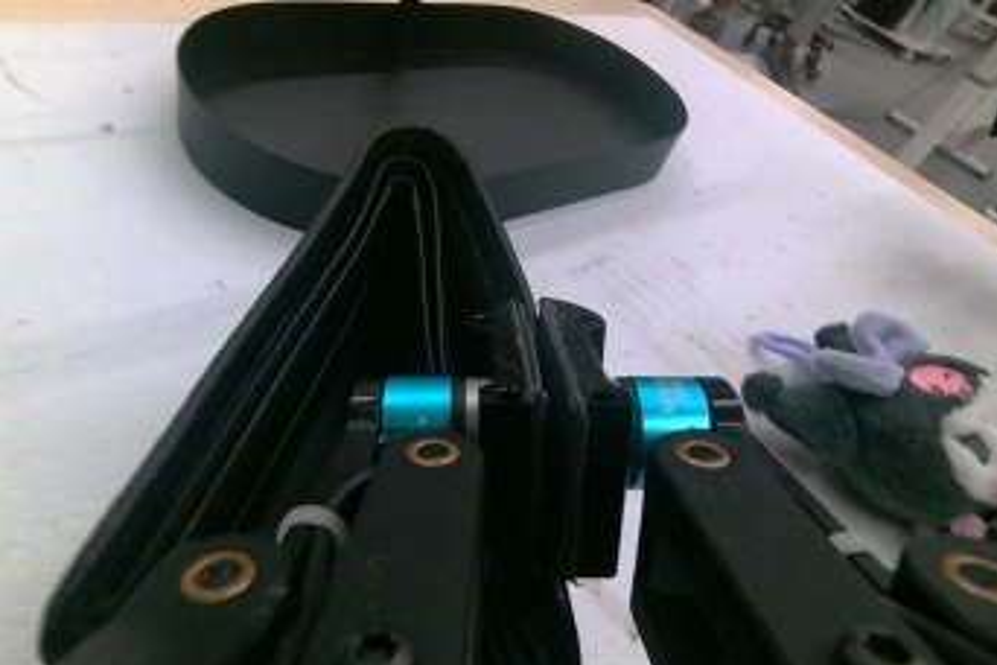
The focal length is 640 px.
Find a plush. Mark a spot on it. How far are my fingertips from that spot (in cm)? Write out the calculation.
Where the fingertips would meet: at (526, 392), depth ≈ 11.4 cm
Plush: at (902, 415), depth ≈ 21.8 cm
Forward = object depth − fingertip depth = 21.8 − 11.4 = 10.4 cm
Right of the fingertips ≈ 13.9 cm
Down from the fingertips ≈ 1.5 cm
Straight-line distance = √(forward² + right² + down²) = √(10.4² + 13.9² + 1.5²) = 17.4 cm
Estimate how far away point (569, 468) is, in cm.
8.4
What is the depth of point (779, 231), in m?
0.377
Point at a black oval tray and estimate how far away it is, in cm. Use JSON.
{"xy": [307, 77], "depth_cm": 33.7}
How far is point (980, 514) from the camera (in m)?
0.213
